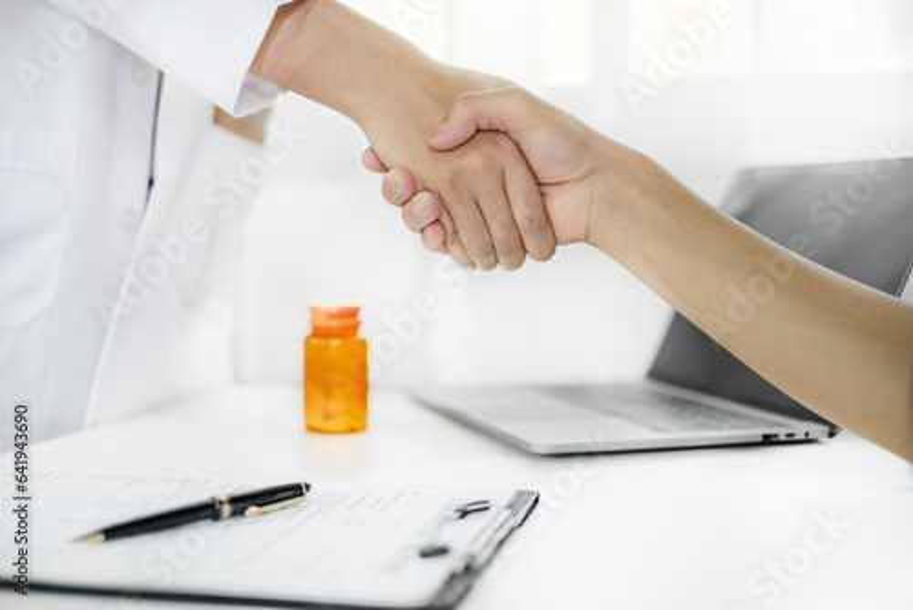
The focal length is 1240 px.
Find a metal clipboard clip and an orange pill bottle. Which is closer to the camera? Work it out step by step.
Metal clipboard clip: at (448, 517), depth ≈ 65.4 cm
Orange pill bottle: at (335, 371), depth ≈ 93.1 cm
Comparison: 65.4 < 93.1
Closer to the camera: metal clipboard clip
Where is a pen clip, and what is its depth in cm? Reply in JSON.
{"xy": [272, 506], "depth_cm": 67.1}
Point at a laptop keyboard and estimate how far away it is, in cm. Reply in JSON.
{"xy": [661, 410], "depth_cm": 97.1}
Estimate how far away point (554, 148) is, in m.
0.909
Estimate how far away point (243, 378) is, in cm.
120.6
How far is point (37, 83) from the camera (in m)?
0.918
